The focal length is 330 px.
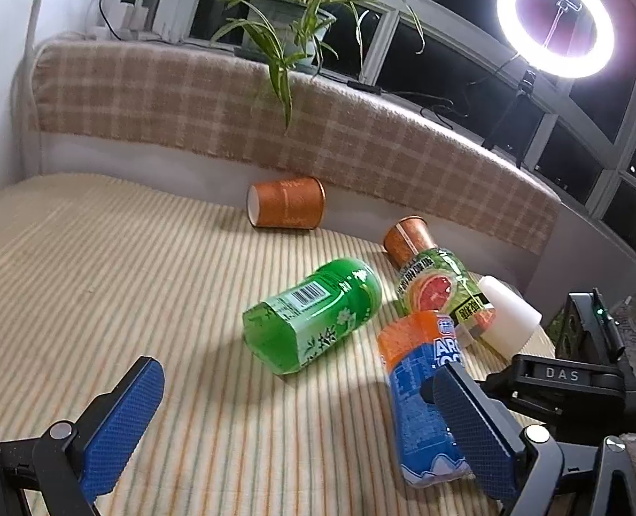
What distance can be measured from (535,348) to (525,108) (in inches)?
17.44

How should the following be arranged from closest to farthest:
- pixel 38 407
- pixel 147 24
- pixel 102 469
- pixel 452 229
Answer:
1. pixel 102 469
2. pixel 38 407
3. pixel 452 229
4. pixel 147 24

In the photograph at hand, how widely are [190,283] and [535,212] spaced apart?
1.944ft

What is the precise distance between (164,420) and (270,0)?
0.55 metres

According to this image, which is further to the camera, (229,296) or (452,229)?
(452,229)

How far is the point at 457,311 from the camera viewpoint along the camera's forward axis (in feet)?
0.97

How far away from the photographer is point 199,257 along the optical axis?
1.076ft

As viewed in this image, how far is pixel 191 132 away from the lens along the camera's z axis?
1.248ft

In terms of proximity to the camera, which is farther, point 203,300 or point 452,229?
point 452,229

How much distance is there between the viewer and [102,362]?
0.630 feet

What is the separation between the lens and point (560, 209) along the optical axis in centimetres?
53.5

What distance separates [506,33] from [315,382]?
67.7 centimetres

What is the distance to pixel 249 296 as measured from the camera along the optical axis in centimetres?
30.8

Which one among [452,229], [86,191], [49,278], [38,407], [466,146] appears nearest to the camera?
[38,407]

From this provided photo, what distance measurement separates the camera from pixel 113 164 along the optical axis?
384 mm

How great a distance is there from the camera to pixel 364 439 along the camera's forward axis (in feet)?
0.73

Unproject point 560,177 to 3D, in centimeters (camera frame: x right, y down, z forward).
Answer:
(127.4, -42.9, 133.5)

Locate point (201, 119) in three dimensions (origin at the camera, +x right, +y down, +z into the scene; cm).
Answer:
(-14.4, -17.8, 37.3)

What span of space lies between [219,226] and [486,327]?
1.077 feet

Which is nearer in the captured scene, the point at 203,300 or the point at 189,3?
the point at 203,300

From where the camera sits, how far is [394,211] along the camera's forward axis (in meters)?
0.49

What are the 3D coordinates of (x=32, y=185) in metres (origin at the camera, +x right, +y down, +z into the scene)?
(-0.398, -0.109, 0.326)

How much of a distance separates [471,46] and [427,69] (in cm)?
21.1
